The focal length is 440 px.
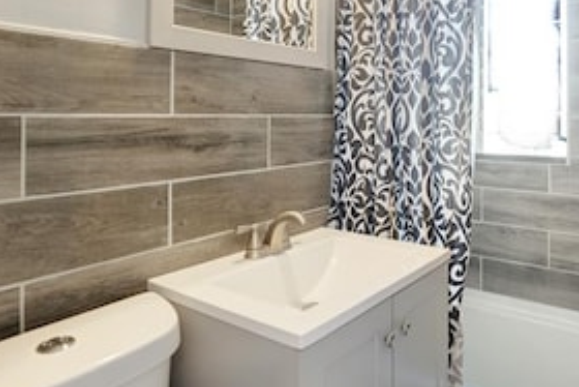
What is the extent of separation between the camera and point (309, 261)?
1341mm

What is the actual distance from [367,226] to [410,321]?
0.48 m

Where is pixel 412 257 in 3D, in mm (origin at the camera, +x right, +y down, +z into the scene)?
(351, 164, 1189)

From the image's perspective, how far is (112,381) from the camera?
0.86m

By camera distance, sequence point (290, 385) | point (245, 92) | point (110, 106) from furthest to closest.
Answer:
1. point (245, 92)
2. point (110, 106)
3. point (290, 385)

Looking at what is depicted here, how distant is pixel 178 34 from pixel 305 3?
0.50 m

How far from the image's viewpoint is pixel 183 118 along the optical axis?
117cm

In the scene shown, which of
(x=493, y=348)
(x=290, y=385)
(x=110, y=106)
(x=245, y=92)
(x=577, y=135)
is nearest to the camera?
(x=290, y=385)

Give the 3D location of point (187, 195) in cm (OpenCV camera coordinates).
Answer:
(-23, -1, 121)

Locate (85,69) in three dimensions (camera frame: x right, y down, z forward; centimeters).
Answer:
(-40, -27, 99)

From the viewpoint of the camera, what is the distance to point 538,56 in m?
1.73

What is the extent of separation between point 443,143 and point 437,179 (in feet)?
0.38

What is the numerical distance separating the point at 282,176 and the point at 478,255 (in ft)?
3.74

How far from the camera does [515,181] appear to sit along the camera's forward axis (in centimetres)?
183

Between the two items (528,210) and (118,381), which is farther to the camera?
(528,210)

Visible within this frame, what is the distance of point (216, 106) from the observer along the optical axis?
48.5 inches

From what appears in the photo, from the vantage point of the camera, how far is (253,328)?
907mm

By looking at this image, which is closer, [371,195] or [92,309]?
[92,309]

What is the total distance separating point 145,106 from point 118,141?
4.0 inches

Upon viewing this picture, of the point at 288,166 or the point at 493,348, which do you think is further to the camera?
the point at 493,348

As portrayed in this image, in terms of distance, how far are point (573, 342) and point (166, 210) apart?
5.43ft

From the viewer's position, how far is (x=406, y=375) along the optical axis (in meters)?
1.11

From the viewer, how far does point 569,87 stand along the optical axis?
1606 mm
